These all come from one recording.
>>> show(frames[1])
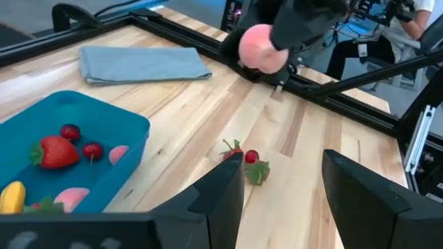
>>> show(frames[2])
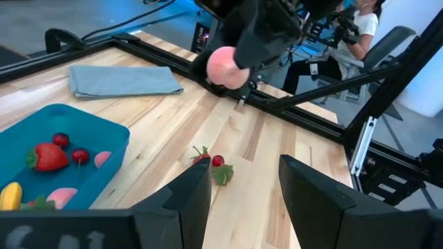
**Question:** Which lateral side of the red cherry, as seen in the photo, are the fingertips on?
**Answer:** right

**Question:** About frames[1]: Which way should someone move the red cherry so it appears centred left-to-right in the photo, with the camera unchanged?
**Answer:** right

